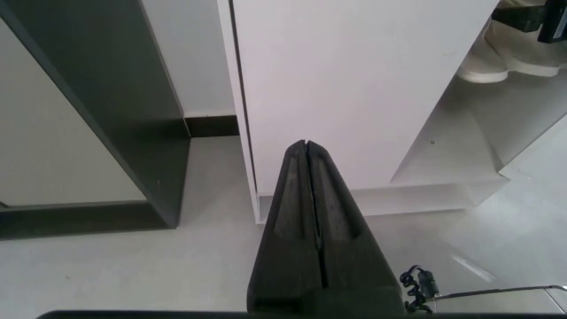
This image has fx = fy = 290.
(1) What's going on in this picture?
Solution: A black gripper points down toward a pale floor in front of a white cabinet, with a dark-framed panel on the left and some white rounded items on a shelf at the upper right.
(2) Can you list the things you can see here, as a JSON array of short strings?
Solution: ["black gripper", "white cabinet with a white door", "dark-framed panel", "pale floor", "white rounded items on a shelf", "thin dark cable"]
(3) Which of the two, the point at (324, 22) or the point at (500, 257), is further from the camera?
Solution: The point at (500, 257).
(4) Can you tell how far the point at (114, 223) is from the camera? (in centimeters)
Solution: Around 66.9 cm.
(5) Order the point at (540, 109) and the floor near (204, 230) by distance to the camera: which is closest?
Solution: The point at (540, 109).
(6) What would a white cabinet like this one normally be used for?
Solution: It is normally used for storing things.
